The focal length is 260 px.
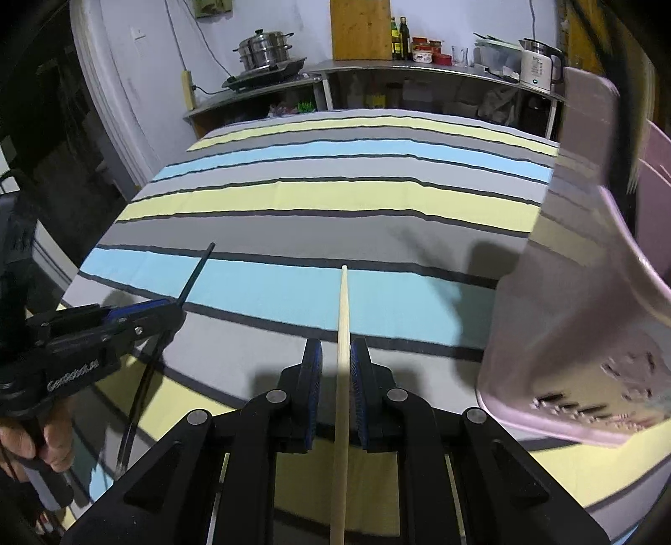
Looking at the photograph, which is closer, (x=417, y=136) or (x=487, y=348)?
(x=487, y=348)

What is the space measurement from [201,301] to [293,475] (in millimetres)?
135

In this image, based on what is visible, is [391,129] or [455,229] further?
[391,129]

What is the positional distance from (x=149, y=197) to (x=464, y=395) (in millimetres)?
447

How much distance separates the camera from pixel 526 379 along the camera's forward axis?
7.4 centimetres

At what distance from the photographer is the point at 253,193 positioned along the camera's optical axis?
9.82 inches

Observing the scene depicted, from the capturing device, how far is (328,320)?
0.149m

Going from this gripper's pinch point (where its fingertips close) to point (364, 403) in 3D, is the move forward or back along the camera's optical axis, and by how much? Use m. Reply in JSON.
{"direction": "back", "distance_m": 0.053}

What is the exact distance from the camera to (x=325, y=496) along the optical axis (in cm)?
9.1

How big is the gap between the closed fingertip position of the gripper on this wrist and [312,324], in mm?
26

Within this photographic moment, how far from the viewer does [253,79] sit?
0.849m

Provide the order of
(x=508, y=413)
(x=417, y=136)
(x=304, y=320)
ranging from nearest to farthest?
(x=508, y=413) < (x=304, y=320) < (x=417, y=136)

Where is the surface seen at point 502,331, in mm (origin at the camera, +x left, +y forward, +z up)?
(-88, 112, -26)

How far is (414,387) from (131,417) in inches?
7.51

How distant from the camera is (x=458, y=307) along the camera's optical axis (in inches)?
5.54

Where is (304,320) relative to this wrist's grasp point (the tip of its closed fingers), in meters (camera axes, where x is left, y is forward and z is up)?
(0.018, 0.022, 0.013)

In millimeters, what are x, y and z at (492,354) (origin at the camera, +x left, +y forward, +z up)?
(-84, 114, -39)

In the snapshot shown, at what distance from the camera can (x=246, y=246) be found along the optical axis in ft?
0.659

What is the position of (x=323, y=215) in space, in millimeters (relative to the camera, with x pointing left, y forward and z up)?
(8, 207, 54)

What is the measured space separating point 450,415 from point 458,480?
0.076ft

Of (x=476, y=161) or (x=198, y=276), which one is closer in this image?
(x=198, y=276)

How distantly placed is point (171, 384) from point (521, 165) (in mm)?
406

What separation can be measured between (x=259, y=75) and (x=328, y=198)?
107.1 cm

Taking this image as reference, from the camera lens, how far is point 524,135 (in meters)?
0.290

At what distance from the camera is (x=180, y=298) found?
0.590ft

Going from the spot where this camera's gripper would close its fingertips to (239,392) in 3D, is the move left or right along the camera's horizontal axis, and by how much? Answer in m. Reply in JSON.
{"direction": "left", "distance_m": 0.054}

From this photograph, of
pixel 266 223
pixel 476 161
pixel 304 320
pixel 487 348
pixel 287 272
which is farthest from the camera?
pixel 476 161
